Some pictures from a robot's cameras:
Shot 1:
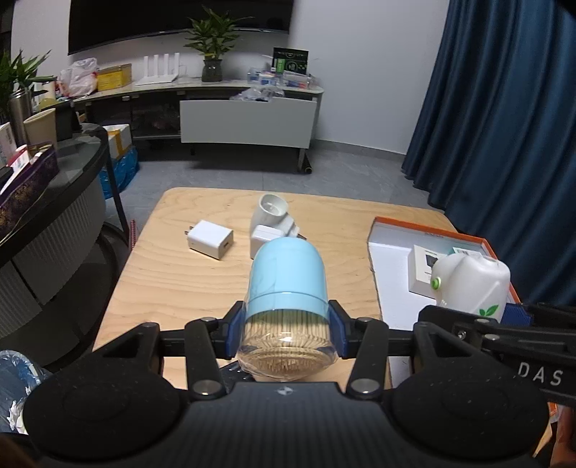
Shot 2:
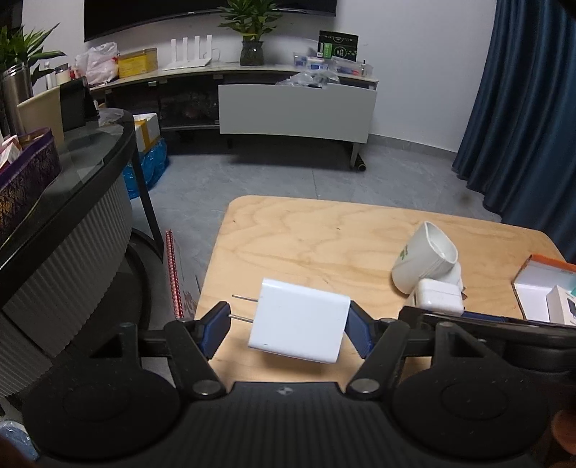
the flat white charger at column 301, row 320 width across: 1.9in.
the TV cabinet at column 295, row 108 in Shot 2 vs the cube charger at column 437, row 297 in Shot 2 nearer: The cube charger.
